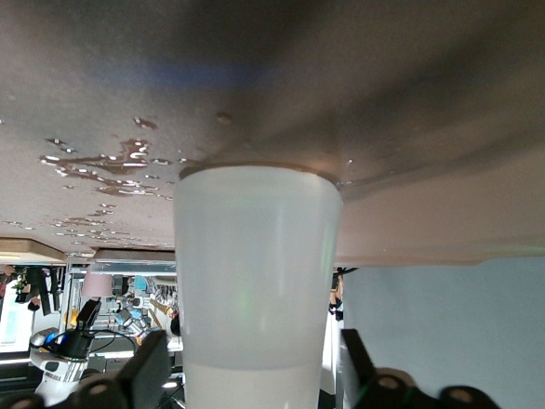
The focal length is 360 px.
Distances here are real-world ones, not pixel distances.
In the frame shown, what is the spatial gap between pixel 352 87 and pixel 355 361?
0.094 meters

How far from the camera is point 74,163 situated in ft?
0.422

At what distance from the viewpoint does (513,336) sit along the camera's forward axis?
1245 millimetres

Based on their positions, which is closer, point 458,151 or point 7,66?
point 7,66

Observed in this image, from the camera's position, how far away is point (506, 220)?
227 mm

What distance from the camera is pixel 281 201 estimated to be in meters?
0.123

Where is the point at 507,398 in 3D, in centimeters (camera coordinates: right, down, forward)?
(84.2, 69.6, 125.5)

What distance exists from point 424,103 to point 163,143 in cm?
7.2

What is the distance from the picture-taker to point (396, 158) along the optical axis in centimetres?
11.3

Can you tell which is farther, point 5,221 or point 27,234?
point 27,234

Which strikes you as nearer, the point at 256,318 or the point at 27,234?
the point at 256,318

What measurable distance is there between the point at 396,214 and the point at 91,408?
175 mm

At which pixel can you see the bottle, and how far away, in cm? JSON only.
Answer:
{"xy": [258, 292], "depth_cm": 12.1}

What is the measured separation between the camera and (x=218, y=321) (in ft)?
0.402

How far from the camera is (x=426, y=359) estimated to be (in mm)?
1601

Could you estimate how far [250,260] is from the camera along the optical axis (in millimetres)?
121

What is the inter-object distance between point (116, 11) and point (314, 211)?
91 millimetres

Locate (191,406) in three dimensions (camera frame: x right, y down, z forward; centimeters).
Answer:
(-3.0, 7.6, 13.3)
